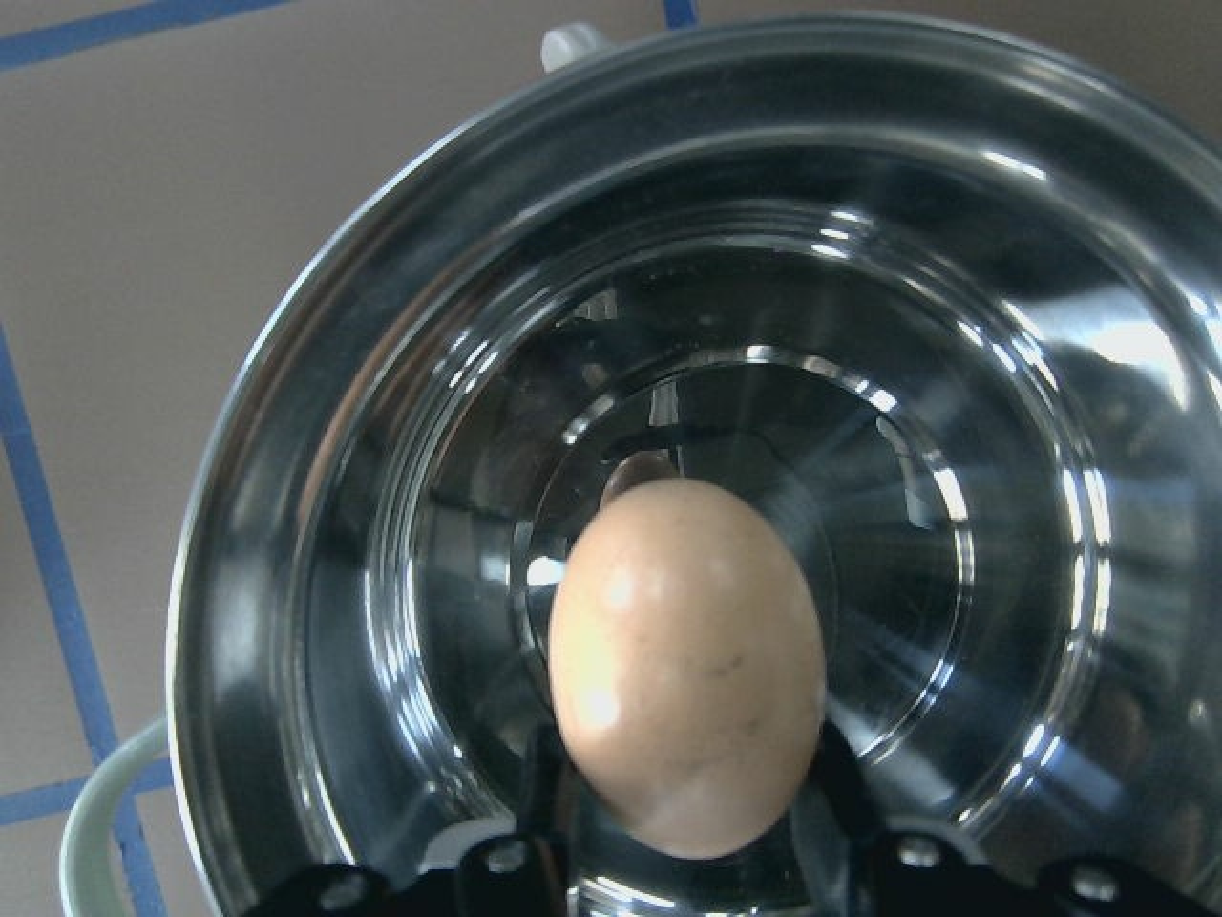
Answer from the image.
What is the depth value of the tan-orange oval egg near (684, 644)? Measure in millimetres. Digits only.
131
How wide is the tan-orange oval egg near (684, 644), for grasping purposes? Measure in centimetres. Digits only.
4.3
